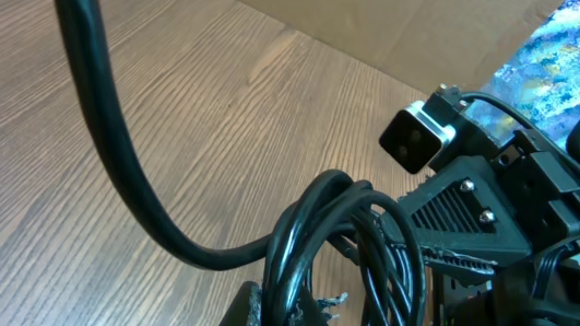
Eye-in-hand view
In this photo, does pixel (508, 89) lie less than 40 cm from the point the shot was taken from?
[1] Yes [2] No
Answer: 2
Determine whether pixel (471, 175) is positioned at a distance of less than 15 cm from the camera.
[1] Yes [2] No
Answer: 2
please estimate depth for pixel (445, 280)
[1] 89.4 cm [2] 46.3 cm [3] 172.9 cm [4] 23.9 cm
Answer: 2
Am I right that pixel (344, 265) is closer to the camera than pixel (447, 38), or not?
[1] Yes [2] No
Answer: 1
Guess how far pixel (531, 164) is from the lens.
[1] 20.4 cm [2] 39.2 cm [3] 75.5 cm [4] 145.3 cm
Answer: 1
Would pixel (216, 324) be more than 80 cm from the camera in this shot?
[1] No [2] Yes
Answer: 1
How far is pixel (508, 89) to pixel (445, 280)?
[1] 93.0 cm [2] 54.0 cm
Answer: 2
